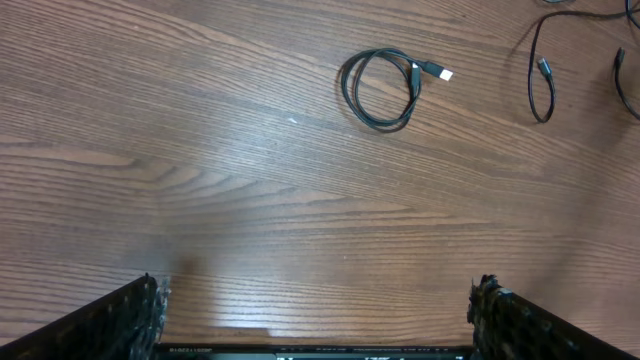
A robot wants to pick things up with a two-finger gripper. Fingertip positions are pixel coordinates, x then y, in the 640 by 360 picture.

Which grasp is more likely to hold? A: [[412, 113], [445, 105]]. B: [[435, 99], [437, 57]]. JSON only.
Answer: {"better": "B", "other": "misses"}

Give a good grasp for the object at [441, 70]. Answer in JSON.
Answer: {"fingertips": [[432, 59], [435, 94]]}

